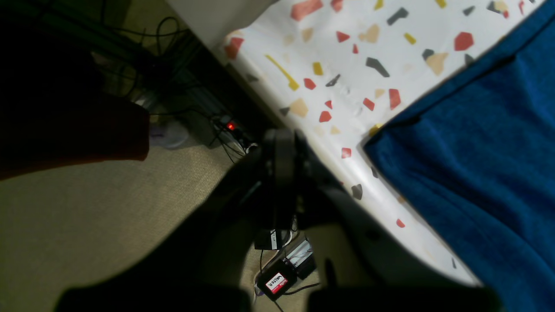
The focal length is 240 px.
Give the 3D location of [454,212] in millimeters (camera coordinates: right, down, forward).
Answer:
(125, 39, 169)

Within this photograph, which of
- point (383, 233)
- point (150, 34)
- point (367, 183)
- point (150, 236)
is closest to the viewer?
point (383, 233)

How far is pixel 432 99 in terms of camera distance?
0.553 feet

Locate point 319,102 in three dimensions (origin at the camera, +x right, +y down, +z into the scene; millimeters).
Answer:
(26, -38, 158)

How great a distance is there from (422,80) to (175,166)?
1.008 meters

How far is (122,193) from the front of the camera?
1.020 m

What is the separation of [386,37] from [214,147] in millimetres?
908

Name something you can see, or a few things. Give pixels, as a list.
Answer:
- power strip [231, 127]

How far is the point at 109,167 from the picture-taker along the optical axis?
3.320ft

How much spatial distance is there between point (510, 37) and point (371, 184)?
0.473 ft

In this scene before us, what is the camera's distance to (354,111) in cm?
16.8

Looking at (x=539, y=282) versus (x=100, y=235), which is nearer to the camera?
(x=539, y=282)

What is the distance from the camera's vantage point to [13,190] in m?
1.039

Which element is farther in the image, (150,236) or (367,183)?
(150,236)

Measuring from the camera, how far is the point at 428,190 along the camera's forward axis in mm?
168

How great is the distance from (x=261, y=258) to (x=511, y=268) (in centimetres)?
94.4

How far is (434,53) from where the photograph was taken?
0.165 meters

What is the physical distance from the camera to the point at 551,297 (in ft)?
0.587
